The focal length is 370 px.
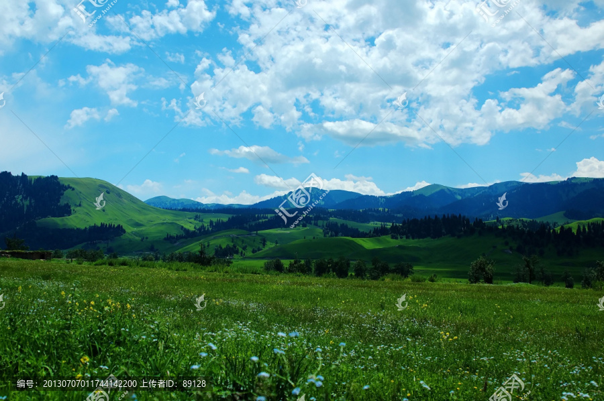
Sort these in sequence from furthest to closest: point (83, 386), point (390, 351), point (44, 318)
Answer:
1. point (390, 351)
2. point (44, 318)
3. point (83, 386)

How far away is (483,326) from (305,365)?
11457 mm

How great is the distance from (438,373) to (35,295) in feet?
48.6

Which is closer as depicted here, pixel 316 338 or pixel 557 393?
pixel 557 393

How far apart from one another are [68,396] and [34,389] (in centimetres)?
75

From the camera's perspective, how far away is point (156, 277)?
29391mm

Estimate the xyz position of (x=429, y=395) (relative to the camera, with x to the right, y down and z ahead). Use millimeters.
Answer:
(2152, 3310, 6184)

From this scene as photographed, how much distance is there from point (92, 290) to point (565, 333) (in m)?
21.5

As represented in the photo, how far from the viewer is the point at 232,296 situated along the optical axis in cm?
2053

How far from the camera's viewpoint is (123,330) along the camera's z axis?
6.89m

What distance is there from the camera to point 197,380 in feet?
16.6

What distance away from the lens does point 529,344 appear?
11773mm

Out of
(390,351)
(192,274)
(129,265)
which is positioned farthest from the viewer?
(129,265)

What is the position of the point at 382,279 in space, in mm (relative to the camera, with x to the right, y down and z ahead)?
(10677, 10411, 48250)

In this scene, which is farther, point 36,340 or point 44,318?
point 44,318

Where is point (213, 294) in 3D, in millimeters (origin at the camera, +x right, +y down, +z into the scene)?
(-5105, 5416, 21141)

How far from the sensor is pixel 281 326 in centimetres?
1236

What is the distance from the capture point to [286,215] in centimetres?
4338

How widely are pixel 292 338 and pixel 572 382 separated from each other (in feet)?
21.8

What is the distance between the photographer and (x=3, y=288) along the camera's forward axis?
1648 cm

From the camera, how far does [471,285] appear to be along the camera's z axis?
39.4 metres

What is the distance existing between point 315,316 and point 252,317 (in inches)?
109

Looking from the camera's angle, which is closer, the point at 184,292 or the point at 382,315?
the point at 382,315
